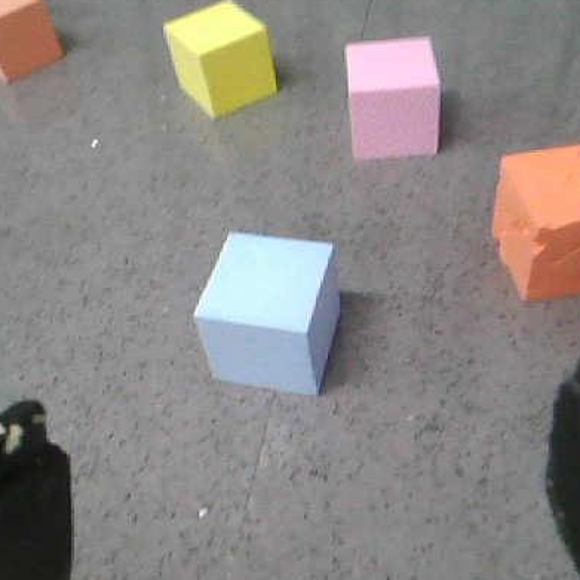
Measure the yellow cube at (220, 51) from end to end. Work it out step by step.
Actual size: about 8.4 cm
Edges: (204, 8), (242, 106)
Apparent size = sqrt((242 - 204)^2 + (106 - 8)^2) = 105 px
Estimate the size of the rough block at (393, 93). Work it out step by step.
Actual size: about 8.1 cm
Edges: (390, 41), (398, 156)
Apparent size = sqrt((398 - 390)^2 + (156 - 41)^2) = 115 px
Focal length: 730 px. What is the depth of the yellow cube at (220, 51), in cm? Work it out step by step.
Depth = focal length * actual size / apparent size = 730 * 8.4 / 105 = 58.4 cm
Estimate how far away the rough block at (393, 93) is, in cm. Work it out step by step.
Depth = focal length * actual size / apparent size = 730 * 8.1 / 115 = 51.4 cm
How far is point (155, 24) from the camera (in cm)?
70.5
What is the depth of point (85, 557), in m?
0.344
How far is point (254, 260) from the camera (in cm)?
38.5
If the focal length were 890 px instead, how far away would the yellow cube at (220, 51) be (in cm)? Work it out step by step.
Depth = focal length * actual size / apparent size = 890 * 8.4 / 105 = 71.2 cm
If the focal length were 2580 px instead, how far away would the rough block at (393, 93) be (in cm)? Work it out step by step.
Depth = focal length * actual size / apparent size = 2580 * 8.1 / 115 = 181.7 cm
